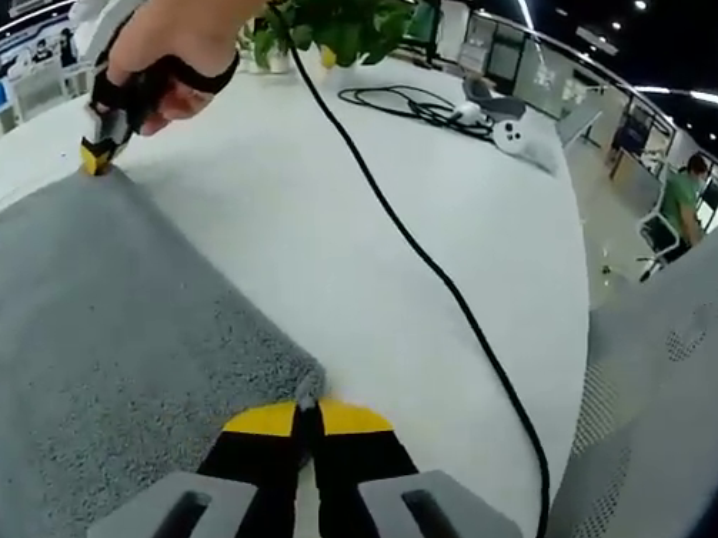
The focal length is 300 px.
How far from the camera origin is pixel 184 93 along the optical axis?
18.9 centimetres

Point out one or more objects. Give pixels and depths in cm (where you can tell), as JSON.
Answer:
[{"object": "towel", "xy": [73, 346], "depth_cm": 10.3}, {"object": "plant", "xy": [346, 12], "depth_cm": 42.1}, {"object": "white table", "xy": [346, 203], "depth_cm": 24.5}, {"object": "black cable", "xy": [424, 254]}]

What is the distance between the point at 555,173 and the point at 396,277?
484mm

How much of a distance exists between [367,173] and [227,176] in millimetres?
131

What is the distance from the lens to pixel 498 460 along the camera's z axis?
12.1 centimetres

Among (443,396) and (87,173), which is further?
(87,173)

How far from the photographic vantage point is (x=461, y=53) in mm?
5037

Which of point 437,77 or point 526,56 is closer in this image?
point 437,77

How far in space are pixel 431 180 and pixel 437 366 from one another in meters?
0.213

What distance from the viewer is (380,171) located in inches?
11.71

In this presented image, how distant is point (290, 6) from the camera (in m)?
0.415

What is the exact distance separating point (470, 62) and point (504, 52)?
875 mm

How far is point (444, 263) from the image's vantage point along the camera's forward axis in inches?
8.50

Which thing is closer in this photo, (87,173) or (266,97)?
(87,173)

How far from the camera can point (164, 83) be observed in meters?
0.178

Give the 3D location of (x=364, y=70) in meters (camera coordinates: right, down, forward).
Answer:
(0.037, -0.626, 0.815)

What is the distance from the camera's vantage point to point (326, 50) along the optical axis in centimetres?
48.3

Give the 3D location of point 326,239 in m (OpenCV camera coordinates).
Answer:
(-0.023, -0.021, 0.209)
